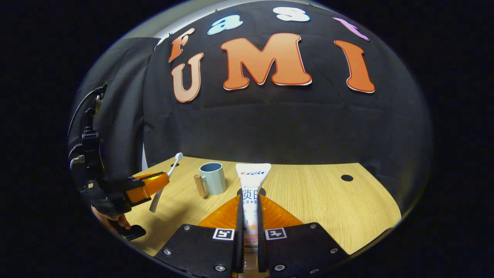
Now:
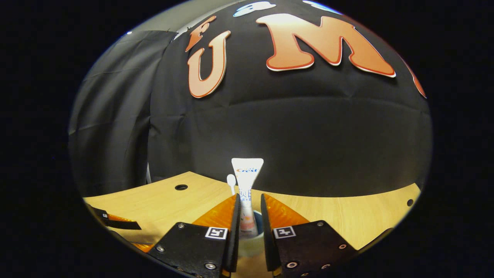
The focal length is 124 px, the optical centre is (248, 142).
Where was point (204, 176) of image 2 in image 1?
[189, 157]
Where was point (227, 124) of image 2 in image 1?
[202, 120]
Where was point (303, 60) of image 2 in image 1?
[243, 82]
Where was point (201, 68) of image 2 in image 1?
[183, 80]
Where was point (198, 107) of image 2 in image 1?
[182, 108]
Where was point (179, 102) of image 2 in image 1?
[166, 104]
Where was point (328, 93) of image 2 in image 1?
[255, 102]
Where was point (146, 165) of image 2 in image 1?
[142, 154]
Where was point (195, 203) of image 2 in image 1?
[187, 169]
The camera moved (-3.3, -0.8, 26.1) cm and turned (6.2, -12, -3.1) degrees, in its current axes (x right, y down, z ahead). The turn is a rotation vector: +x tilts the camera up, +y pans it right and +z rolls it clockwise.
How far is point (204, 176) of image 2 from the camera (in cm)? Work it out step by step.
In image 1: (189, 157)
Lens distortion: too large to triangulate
Depth by eye ≈ 49.8 cm
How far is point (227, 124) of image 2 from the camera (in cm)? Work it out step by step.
In image 1: (202, 120)
Lens distortion: small
Corrected for the turn = (202, 120) rotated by (-6.2, 12, 3.1) degrees = (231, 133)
Shift in y = 133 - 124 = 9 px, too small to triangulate
Depth by eye ≈ 36.3 cm
